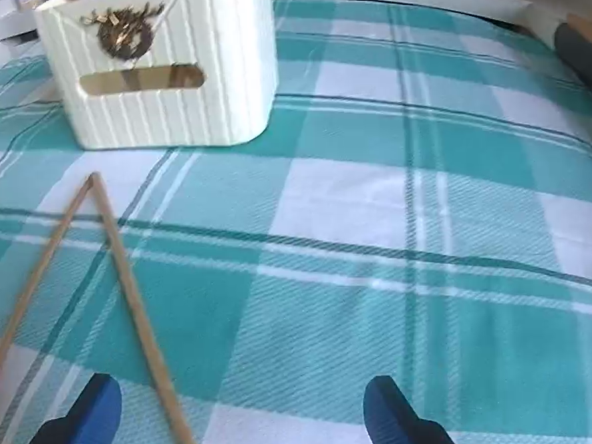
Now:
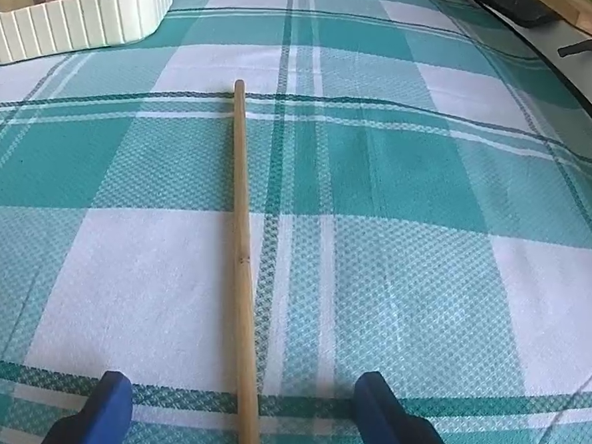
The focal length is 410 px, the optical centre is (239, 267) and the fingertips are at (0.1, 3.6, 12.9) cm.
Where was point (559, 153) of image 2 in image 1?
out of view
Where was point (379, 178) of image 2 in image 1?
[504, 377]
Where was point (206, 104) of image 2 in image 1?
[333, 262]
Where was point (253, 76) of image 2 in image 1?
[379, 220]
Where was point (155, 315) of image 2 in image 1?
out of view
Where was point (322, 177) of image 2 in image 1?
[452, 379]
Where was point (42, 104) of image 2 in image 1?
[145, 230]
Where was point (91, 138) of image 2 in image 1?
[208, 297]
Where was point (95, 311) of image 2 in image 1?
out of view
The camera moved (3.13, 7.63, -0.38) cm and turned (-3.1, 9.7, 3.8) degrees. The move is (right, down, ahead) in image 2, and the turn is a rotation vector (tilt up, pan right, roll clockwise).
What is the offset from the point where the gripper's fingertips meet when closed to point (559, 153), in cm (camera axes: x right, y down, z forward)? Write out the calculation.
Match in image 1: out of view, so can't triangulate
Depth ≈ 20.1 cm
Right of the camera ≈ 21.1 cm
Down from the camera ≈ -7.6 cm
Offset = (right, down, depth) − fingertips = (21.1, -7.6, 20.1) − (0.1, 3.6, 12.9) = (21.0, -11.2, 7.2) cm
Between the fingers? no
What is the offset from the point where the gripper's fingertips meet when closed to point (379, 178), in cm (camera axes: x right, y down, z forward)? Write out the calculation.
Match in image 1: (504, 377)
Lens distortion: too large to triangulate
Depth ≈ 17.9 cm
Right of the camera ≈ 6.5 cm
Down from the camera ≈ -4.2 cm
Offset = (right, down, depth) − fingertips = (6.5, -4.2, 17.9) − (0.1, 3.6, 12.9) = (6.4, -7.8, 5.0) cm
Between the fingers? no
